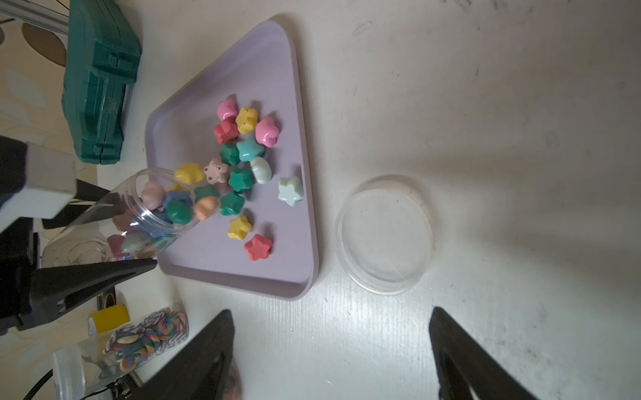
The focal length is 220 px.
**Question:** The lilac tray at pixel x=252, y=74 is how far from the lid at pixel x=384, y=229, in centimetres? No need to be exact. Answer in a sentence.
**Answer:** The distance is about 18 centimeters.

**Question:** width of the pink candy at pixel x=268, y=131, in centimetres? No need to be exact. Answer in a sentence.
**Answer:** It measures about 2 centimeters.

**Question:** Is the lid at pixel x=384, y=229's width under 10 centimeters? (yes/no)
**Answer:** Yes.

**Question:** Compare the lid at pixel x=384, y=229 with the jar at pixel x=119, y=231: which one is closer to the camera? Tell me briefly.
**Answer:** The lid, it seems.

